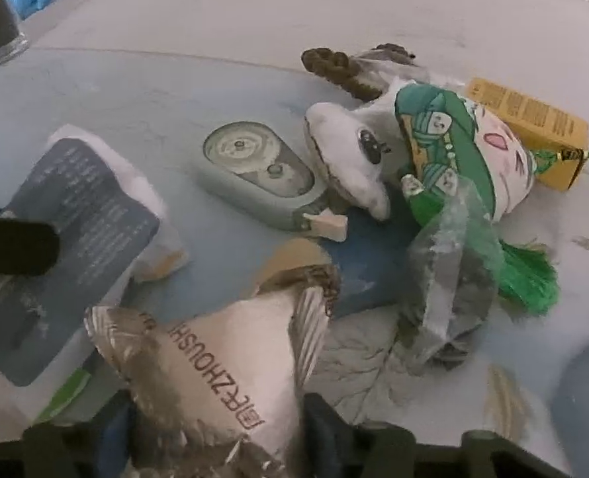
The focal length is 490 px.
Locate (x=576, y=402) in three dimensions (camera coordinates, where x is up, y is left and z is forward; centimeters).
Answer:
(-6.2, -11.8, 16.9)

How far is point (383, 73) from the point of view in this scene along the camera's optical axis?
28.1cm

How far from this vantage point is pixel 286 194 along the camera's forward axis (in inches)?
9.02

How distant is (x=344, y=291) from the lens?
0.209m

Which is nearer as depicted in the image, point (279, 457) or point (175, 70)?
point (279, 457)

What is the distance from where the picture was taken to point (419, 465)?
0.279ft

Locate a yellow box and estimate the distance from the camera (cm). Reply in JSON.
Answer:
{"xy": [531, 121], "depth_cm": 23.3}

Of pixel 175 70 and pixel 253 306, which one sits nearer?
pixel 253 306

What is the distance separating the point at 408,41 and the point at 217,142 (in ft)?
0.623

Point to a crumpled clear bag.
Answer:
(451, 260)

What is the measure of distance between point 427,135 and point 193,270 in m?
0.123

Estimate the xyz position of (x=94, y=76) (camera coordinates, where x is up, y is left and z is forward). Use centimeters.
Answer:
(13.2, 15.3, 35.3)

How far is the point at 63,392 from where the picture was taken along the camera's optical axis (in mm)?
166

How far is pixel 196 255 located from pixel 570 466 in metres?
0.188

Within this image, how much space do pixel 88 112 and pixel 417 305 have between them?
267mm

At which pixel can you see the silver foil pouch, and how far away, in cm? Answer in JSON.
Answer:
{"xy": [226, 359], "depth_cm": 12.3}

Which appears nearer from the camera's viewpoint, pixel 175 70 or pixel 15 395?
pixel 15 395

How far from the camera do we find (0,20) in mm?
383

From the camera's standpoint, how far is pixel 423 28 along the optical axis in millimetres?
365

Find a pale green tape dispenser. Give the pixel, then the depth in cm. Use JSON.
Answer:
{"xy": [266, 174], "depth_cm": 23.9}

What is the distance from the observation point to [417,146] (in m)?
0.216
